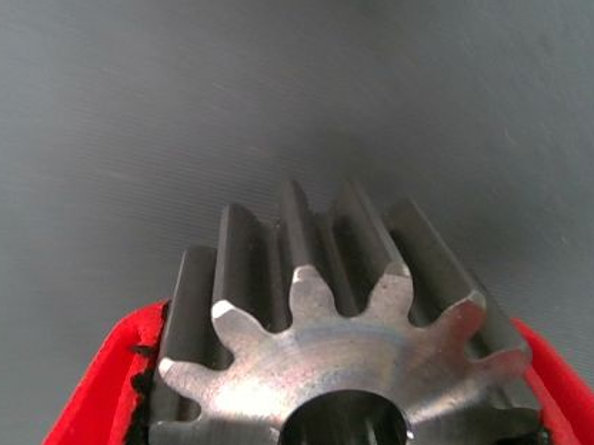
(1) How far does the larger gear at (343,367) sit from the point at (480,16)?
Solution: About 0.090 metres apart.
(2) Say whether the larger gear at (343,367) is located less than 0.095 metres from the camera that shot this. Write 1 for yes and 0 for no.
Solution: 1
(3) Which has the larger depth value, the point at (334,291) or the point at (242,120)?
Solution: The point at (242,120) is more distant.
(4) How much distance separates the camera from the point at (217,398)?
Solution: 0.067 metres, roughly.
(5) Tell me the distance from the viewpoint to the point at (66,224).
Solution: I'd estimate 0.139 metres.
